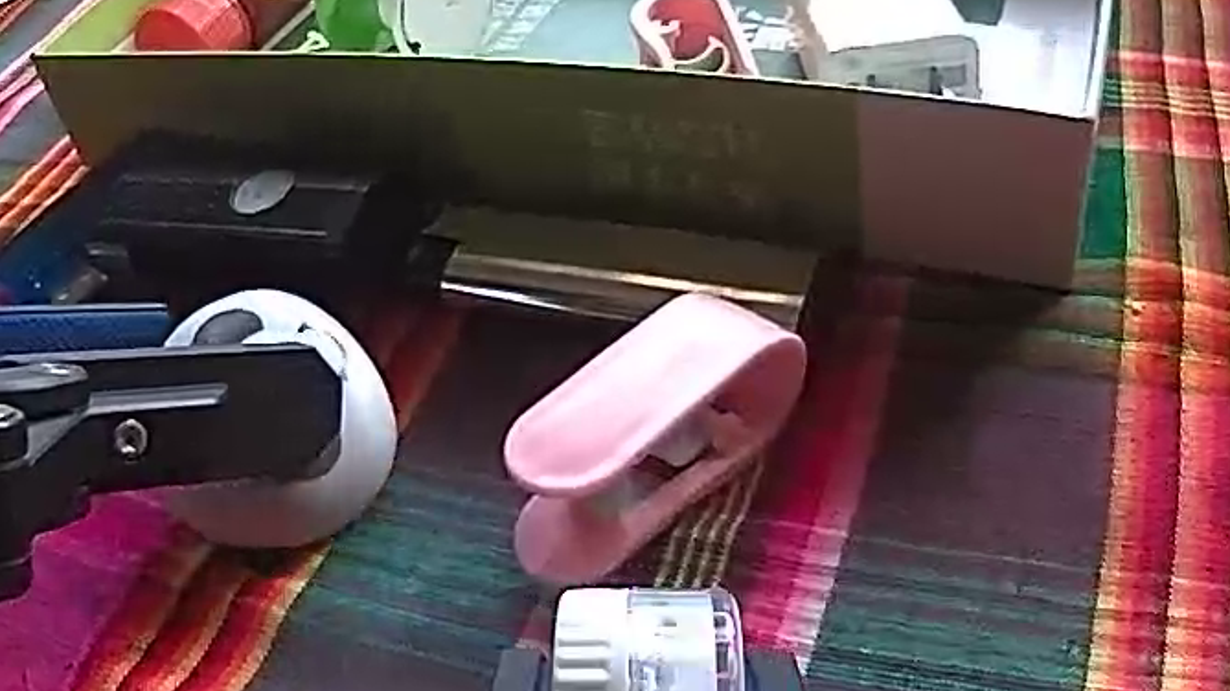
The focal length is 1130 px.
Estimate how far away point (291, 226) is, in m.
0.196
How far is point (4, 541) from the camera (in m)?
0.097
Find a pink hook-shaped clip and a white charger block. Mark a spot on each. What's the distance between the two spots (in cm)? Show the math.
Pink hook-shaped clip: pixel (695, 390), depth: about 15.2 cm
White charger block: pixel (879, 17), depth: about 21.2 cm
Gap in the image plane: about 8.5 cm
Depth gap = 21.2 - 15.2 = 6.0 cm
Straight-line distance = sqrt(gap in the image plane^2 + depth gap^2) = sqrt(8.5^2 + 6.0^2) = 10.4 cm
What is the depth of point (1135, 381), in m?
0.167
